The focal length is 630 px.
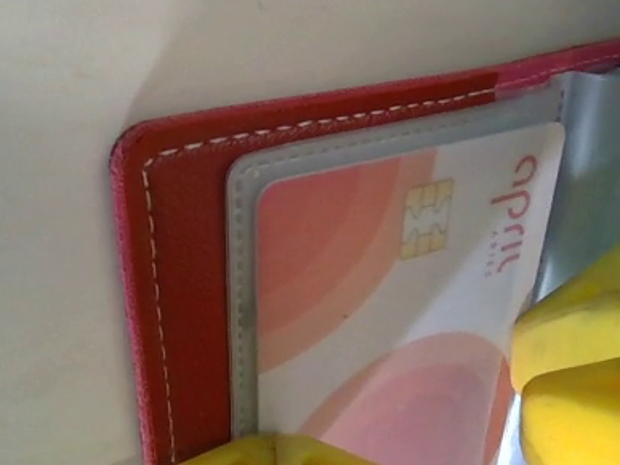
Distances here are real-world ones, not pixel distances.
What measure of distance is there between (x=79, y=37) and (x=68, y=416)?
0.045 m

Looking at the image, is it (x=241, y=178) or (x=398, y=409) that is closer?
(x=241, y=178)

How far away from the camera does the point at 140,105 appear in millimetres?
66

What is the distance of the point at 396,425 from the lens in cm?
11.1

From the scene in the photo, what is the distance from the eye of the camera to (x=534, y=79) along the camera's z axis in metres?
0.104

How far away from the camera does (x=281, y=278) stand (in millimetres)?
81

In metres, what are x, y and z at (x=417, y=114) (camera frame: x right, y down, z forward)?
(0.015, -0.016, 0.088)

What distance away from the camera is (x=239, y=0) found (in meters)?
0.069

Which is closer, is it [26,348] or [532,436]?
[26,348]

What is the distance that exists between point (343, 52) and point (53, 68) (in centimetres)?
3.7

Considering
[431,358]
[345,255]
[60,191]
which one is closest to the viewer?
[60,191]

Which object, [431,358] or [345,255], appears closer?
[345,255]

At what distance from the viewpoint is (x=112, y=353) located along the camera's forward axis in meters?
0.076

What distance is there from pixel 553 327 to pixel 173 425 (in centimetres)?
6.8

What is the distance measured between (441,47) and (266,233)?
4.0cm

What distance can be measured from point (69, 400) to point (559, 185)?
9.1cm

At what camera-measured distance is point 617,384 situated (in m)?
0.087

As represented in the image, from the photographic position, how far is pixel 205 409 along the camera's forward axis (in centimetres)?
8.3

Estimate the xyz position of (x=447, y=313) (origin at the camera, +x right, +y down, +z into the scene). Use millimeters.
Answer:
(23, 13, 106)

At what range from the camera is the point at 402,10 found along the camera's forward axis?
8.5 centimetres

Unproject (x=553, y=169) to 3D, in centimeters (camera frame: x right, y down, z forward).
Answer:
(4.1, -1.1, 11.0)

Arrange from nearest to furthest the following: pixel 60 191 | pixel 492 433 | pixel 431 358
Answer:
pixel 60 191
pixel 431 358
pixel 492 433
